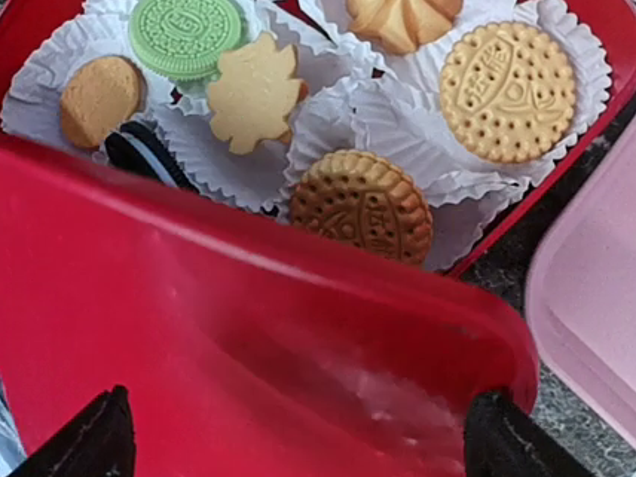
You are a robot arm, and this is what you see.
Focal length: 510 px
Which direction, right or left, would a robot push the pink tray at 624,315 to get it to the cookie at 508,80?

Left

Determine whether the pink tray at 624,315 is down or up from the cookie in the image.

Down

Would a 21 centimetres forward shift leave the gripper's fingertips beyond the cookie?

Yes

